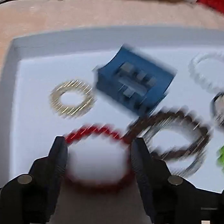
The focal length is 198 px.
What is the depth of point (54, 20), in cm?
29.5
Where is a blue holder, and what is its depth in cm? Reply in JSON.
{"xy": [134, 81], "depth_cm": 18.1}
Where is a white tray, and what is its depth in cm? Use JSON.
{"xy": [17, 85], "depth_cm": 20.3}
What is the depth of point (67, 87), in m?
0.204
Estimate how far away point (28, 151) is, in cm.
15.6
